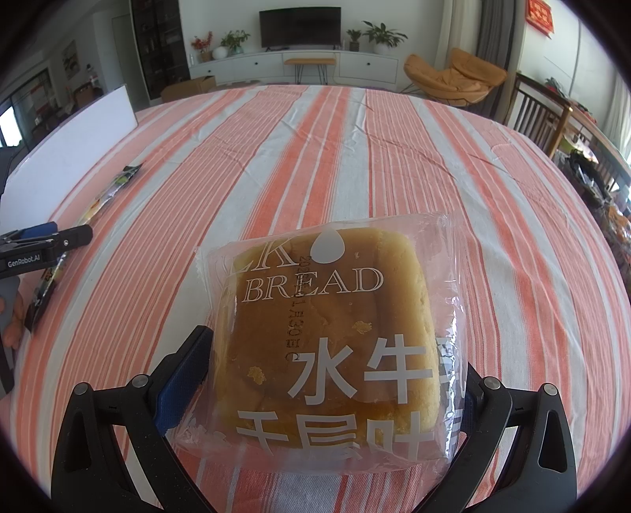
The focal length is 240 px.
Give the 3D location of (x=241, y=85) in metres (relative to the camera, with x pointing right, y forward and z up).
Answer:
(-0.741, 1.995, 1.849)

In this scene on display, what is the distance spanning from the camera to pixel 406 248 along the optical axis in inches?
3.46

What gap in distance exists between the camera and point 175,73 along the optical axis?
200.8 cm

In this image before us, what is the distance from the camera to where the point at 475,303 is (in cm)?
12.1

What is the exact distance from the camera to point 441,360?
6.7 cm

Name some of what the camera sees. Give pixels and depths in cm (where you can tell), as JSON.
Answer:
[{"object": "candy packet", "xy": [114, 189], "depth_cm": 18.4}, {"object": "clear wrapper marked BREAD", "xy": [331, 324]}]

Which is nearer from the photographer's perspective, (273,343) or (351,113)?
(273,343)

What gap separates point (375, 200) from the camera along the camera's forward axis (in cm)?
17.2

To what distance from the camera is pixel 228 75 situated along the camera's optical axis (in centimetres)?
205.7

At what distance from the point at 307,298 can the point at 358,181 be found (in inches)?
5.28

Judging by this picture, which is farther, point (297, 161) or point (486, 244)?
point (297, 161)

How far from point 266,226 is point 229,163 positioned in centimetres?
9.9

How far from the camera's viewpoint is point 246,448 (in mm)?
60

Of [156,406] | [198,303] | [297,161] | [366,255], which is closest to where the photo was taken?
[156,406]

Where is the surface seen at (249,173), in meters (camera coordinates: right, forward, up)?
(-0.054, 0.196, 0.076)

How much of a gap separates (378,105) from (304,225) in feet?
0.933

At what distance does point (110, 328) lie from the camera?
4.40 inches

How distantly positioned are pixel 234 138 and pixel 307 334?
247 mm
